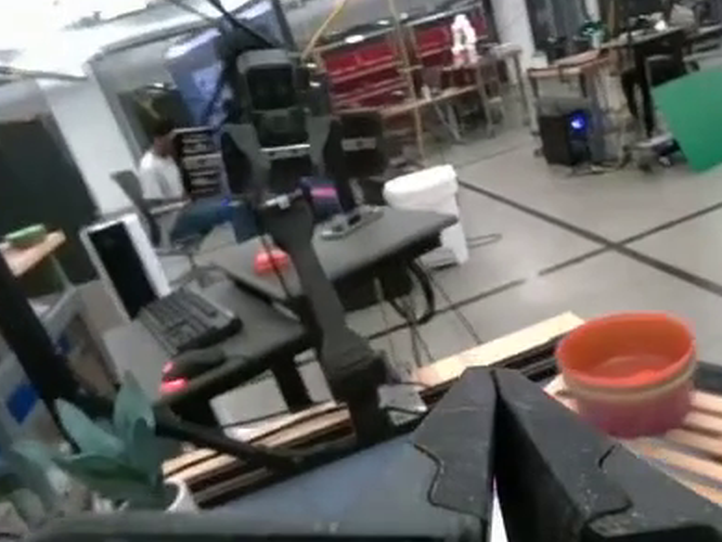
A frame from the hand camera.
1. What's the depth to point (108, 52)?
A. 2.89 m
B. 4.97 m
B.
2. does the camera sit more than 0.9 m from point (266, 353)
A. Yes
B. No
A.
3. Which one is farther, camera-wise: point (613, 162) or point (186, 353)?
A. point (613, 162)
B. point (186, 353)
A.
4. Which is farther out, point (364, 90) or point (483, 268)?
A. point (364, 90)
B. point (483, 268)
A.
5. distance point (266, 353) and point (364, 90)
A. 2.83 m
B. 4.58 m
B.
